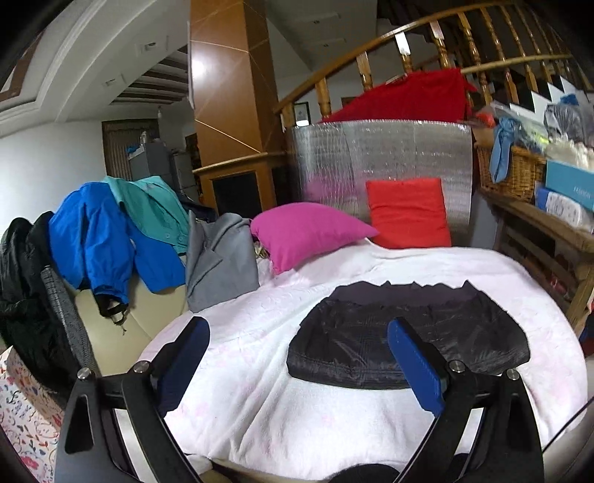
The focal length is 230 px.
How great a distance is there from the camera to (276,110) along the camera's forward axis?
1.136 meters

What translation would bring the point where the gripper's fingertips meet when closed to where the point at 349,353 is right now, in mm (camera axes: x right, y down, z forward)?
(102, 153, 268)

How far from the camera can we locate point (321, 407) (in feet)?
1.163

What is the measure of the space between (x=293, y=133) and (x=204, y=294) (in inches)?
36.86

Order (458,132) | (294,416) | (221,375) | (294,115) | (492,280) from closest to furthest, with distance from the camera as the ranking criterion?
1. (294,416)
2. (221,375)
3. (492,280)
4. (458,132)
5. (294,115)

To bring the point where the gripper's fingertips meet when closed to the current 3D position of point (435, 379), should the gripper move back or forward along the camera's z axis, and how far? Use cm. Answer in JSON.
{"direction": "back", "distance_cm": 6.7}

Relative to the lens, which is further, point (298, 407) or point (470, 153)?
point (470, 153)

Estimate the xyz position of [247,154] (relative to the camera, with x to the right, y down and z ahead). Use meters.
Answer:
(-0.247, -0.502, 1.042)

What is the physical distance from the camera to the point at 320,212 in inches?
33.58

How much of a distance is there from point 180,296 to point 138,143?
481.6cm

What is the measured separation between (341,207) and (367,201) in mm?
153

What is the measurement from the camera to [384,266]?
81.4cm

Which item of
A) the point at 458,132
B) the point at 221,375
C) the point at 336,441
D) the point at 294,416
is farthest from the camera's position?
the point at 458,132

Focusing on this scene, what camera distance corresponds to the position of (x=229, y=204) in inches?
47.78

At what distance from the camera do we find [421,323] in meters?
0.417

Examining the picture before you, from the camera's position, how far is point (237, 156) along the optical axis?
1.057 m

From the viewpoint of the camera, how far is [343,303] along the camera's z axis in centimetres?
57.0

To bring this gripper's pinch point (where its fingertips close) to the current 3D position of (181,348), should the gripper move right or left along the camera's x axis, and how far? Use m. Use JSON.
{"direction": "left", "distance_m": 0.050}

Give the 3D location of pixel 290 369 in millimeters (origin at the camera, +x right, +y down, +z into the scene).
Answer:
(-12, 222, 400)

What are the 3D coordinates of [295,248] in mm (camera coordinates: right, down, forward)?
(-5, -22, 737)

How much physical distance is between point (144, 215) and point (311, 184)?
881 millimetres

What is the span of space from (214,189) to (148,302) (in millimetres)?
788

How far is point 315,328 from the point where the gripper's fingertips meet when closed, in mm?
381

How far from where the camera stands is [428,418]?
275 millimetres

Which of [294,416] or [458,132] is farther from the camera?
[458,132]

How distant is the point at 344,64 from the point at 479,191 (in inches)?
41.64

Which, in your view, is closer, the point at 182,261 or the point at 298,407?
the point at 298,407
